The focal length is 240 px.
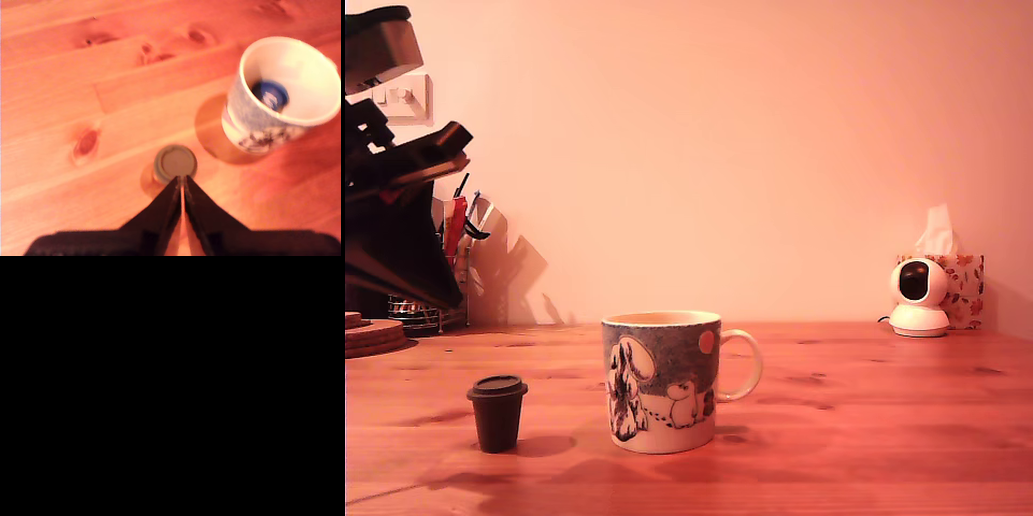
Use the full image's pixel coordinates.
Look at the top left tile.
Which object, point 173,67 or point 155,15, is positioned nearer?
point 173,67

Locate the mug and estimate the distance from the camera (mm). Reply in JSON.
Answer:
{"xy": [247, 115], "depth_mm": 197}

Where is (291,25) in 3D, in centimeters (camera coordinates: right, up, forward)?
(16.4, 14.4, 33.4)

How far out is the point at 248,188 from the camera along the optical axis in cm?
23.2

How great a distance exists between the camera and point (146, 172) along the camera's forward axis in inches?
9.08

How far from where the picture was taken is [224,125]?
25.1 cm

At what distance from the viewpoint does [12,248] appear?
0.195 meters

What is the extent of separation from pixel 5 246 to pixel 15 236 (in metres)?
0.011

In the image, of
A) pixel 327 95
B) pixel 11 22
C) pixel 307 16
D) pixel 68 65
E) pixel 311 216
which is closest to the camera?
pixel 327 95

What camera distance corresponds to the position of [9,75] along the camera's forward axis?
263mm

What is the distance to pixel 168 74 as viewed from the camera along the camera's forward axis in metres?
0.282

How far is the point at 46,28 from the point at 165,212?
0.301 metres

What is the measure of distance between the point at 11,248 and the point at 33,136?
0.100 meters

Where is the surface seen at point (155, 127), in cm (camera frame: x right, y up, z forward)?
(-1.7, 0.3, 25.2)

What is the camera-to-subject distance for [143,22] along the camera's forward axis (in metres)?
0.313

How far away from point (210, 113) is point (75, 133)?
0.469 feet

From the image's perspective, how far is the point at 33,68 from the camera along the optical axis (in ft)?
0.887

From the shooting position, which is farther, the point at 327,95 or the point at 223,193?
the point at 223,193
